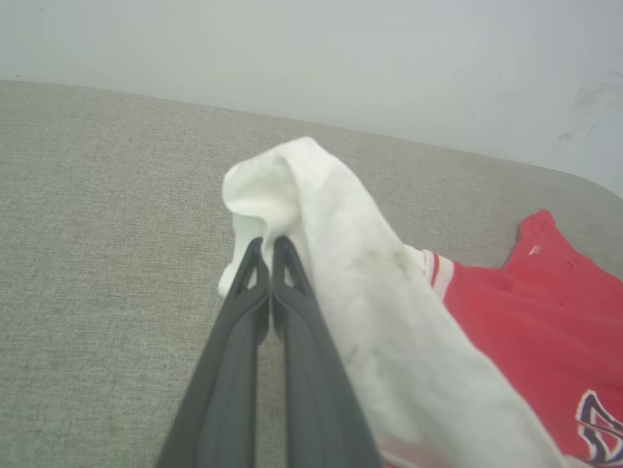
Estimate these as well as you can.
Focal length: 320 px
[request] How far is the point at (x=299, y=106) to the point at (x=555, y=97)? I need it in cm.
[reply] 54.5
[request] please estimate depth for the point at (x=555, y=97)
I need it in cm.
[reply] 68.1
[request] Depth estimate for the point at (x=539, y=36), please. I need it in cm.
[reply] 58.6
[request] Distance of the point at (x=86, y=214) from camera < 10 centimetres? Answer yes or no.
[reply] No.
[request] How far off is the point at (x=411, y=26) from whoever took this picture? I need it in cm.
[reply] 53.6
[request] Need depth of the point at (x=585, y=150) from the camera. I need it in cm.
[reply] 79.2
